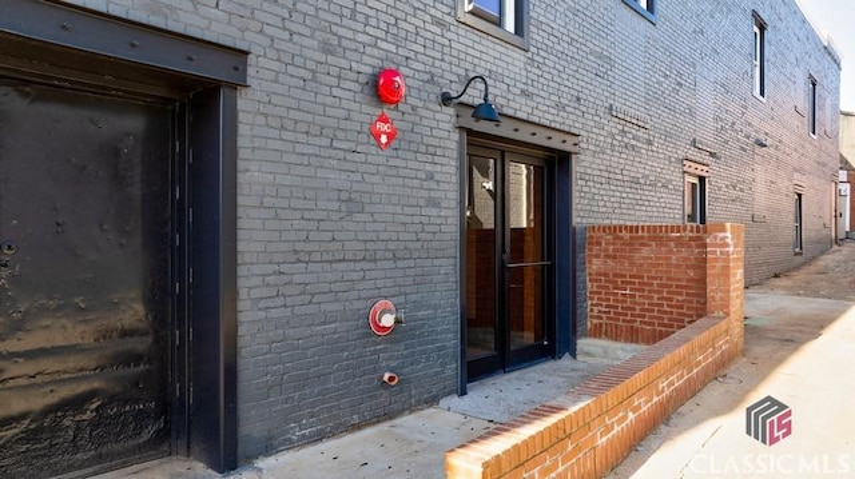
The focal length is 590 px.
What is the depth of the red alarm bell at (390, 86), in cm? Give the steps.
Edge pixels: (390, 67), (390, 105)
Actual size ≈ 27.2 cm
Size in pixels = 105 - 67 = 38 px
Depth = focal length · actual size / size in pixels = 590 · 27.2 / 38 = 422.3 cm
